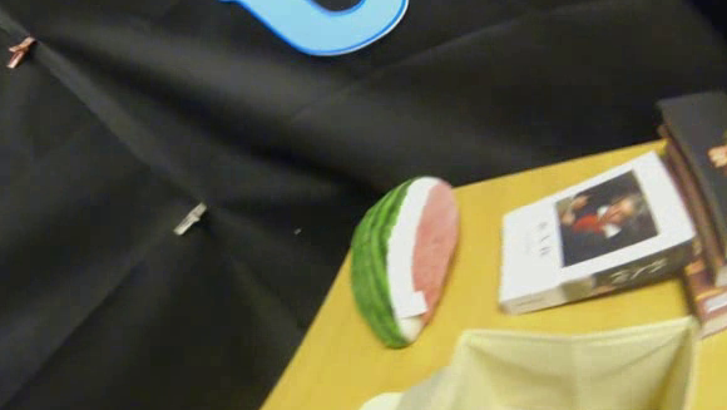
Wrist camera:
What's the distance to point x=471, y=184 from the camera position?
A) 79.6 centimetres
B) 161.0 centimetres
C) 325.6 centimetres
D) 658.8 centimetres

A

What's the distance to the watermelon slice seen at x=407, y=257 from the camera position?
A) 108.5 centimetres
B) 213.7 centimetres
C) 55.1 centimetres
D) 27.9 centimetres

C

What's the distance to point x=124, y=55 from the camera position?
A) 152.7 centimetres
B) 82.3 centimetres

B

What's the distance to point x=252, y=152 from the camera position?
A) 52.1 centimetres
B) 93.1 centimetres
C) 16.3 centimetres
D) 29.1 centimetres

B

